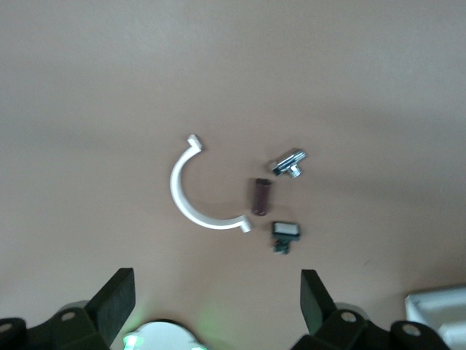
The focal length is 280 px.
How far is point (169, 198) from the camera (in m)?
0.53
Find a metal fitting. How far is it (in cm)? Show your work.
Location: (287, 164)
Opposite edges: (276, 175), (306, 155)
Apparent size = sqrt((306 - 276)^2 + (175 - 155)^2) = 36 px
Real size ≈ 6.0 cm
Depth = focal length * real size / apparent size = 280 * 6.0 / 36 = 46.7 cm
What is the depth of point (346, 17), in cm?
40.1
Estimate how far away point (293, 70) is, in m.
0.43
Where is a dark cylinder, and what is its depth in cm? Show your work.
Location: (263, 185)
Opposite edges: (259, 215), (263, 178)
Apparent size = sqrt((263 - 259)^2 + (215 - 178)^2) = 37 px
Real size ≈ 6.6 cm
Depth = focal length * real size / apparent size = 280 * 6.6 / 37 = 49.9 cm
